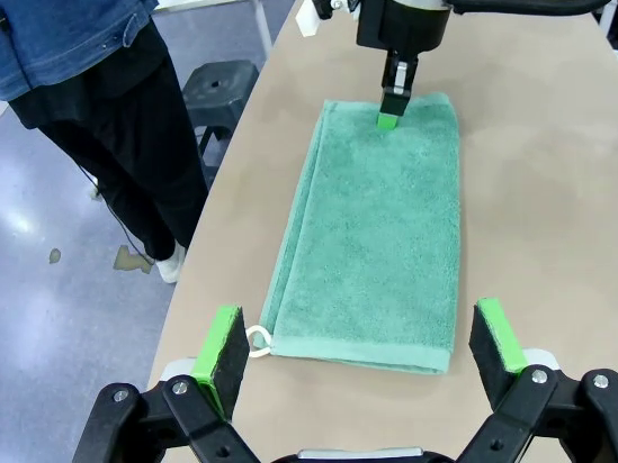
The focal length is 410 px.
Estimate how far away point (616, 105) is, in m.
0.514
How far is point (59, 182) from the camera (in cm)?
174.6
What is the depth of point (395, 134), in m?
0.495
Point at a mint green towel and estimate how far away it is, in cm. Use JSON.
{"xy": [364, 293], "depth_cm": 38.2}
